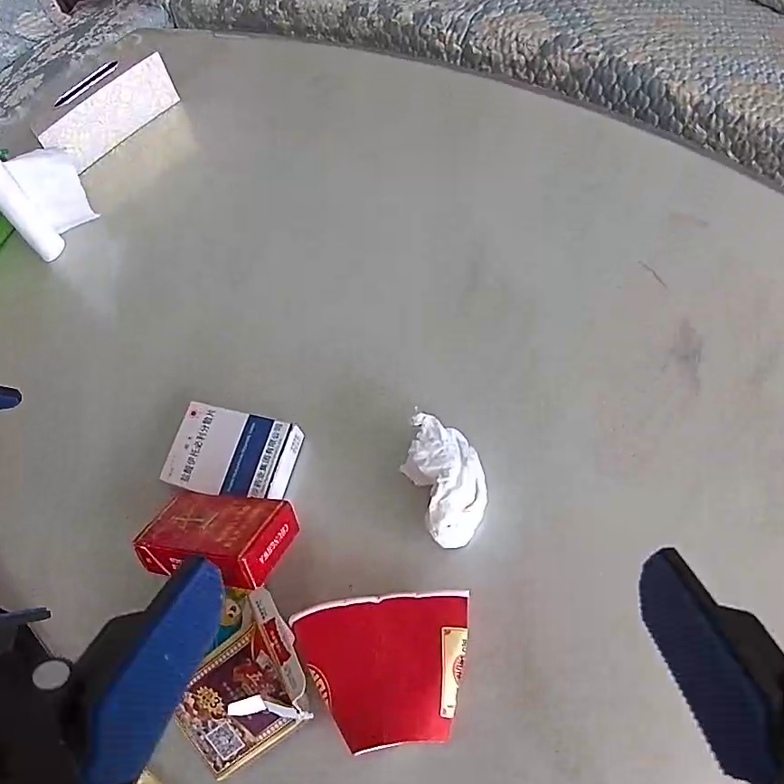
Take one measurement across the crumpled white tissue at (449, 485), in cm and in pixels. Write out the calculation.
True size ≈ 7.9 cm
Edges: (418, 411), (472, 539)
Size in the image = √((472 - 418)² + (539 - 411)²) = 139 px
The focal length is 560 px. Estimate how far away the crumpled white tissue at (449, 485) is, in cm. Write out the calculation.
Distance from the camera = focal length · true size / size in the image = 560 · 7.9 / 139 = 31.8 cm
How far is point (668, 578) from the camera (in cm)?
9.7
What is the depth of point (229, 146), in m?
0.53
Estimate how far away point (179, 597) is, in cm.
9.2
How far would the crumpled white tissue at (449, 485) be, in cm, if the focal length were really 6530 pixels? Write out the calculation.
Distance from the camera = focal length · true size / size in the image = 6530 · 7.9 / 139 = 371.1 cm
